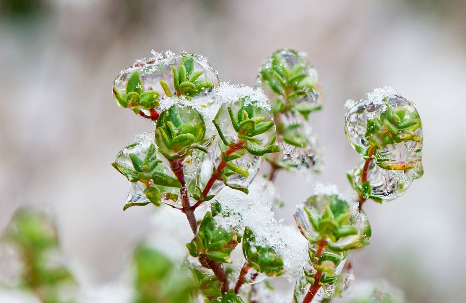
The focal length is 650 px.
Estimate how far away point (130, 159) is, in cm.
8.3
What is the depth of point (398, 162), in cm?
8.6
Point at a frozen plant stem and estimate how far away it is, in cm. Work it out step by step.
Location: (184, 193)
Endpoints: (174, 159), (195, 233)
Size in pixels = √((195 - 174)² + (233 - 159)²) = 77 px
Physical size ≈ 1.0 cm
Distance from the camera = focal length · physical size / size in pixels = 650 · 1.0 / 77 = 8.4 cm
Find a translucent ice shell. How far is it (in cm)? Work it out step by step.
Location: (166, 81)
Endpoints: (113, 88), (216, 76)
Size in pixels = √((216 - 113)² + (88 - 76)²) = 104 px
Physical size ≈ 1.3 cm
Distance from the camera = focal length · physical size / size in pixels = 650 · 1.3 / 104 = 8.1 cm
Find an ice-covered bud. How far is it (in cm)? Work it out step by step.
Location: (385, 143)
Endpoints: (382, 88), (388, 199)
Size in pixels = √((388 - 382)² + (199 - 88)²) = 111 px
Physical size ≈ 1.5 cm
Distance from the camera = focal length · physical size / size in pixels = 650 · 1.5 / 111 = 8.8 cm
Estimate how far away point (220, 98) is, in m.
0.086
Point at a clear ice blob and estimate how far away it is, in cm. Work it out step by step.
Location: (240, 136)
Endpoints: (232, 187), (249, 87)
Size in pixels = √((249 - 232)² + (187 - 87)²) = 101 px
Physical size ≈ 1.3 cm
Distance from the camera = focal length · physical size / size in pixels = 650 · 1.3 / 101 = 8.4 cm
